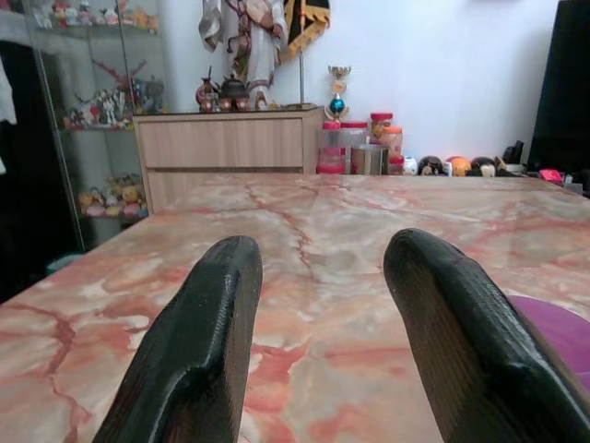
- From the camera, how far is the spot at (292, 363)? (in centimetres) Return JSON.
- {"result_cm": 32.4}
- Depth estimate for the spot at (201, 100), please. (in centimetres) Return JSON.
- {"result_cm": 125.7}
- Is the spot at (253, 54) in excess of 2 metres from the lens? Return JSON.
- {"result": false}
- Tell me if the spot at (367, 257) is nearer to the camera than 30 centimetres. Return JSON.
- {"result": false}
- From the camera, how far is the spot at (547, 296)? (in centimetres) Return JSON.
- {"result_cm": 41.6}
